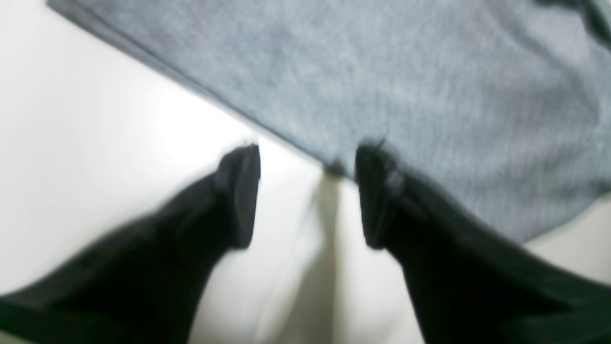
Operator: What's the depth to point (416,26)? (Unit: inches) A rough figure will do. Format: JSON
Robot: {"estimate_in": 6}
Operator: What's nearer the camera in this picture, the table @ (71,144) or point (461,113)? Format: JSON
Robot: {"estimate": "table @ (71,144)"}
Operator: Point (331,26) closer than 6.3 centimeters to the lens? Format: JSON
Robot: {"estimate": false}
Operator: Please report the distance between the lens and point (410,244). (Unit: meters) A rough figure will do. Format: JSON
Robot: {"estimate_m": 0.07}
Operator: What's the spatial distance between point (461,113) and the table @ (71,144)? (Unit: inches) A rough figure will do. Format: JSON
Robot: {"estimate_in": 8}
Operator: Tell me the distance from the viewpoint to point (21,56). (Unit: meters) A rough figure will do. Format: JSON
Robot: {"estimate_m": 0.10}
